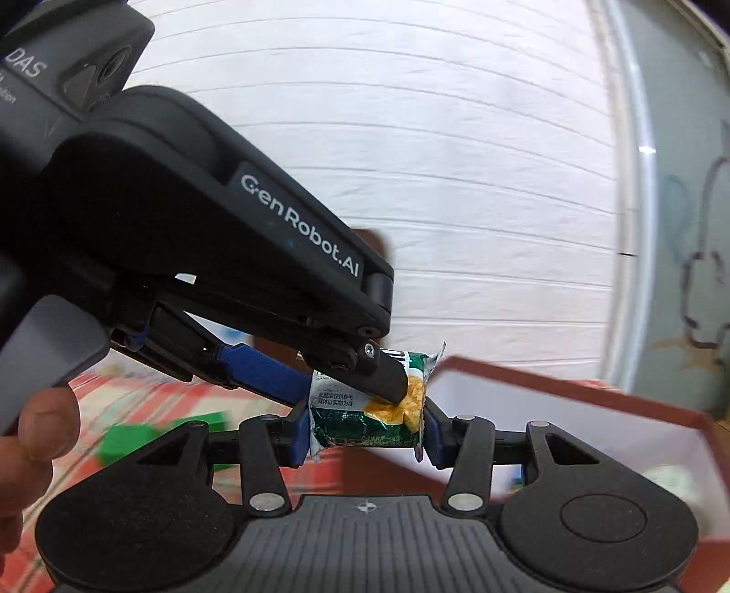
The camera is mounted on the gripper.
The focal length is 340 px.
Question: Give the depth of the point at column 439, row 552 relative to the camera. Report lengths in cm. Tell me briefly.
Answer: Approximately 4.3 centimetres.

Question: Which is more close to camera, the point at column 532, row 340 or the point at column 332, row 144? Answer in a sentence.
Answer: I'd say the point at column 332, row 144.

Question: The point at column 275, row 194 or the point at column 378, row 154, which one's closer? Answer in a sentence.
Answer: That would be the point at column 275, row 194.

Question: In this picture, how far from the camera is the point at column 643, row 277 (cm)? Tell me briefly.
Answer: 49.7 centimetres or so.

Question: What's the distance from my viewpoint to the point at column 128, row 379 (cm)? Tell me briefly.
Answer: Roughly 44.6 centimetres from the viewpoint.

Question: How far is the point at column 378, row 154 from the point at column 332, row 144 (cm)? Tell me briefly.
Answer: Best guess: 6.8 centimetres.

